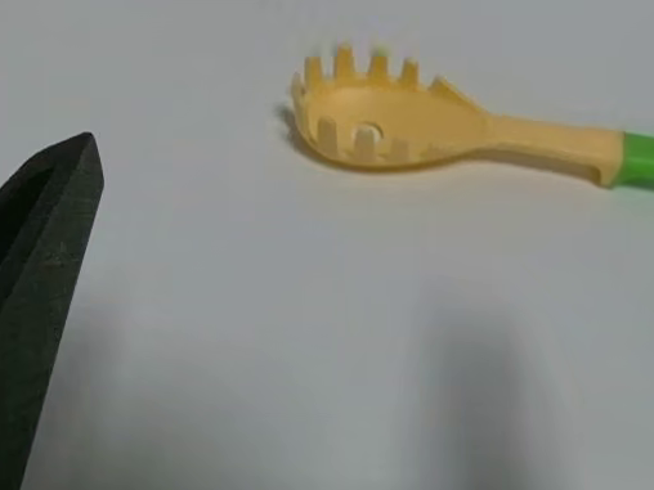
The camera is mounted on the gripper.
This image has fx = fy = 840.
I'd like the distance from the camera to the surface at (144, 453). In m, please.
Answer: Roughly 0.203 metres
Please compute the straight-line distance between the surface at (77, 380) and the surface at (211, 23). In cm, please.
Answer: Roughly 13.6 centimetres
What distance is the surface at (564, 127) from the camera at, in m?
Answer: Roughly 0.252 metres
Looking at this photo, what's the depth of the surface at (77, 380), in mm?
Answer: Roughly 212 millimetres
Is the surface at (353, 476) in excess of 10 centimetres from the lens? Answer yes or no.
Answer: Yes
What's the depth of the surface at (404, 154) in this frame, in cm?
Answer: Roughly 24.8 centimetres
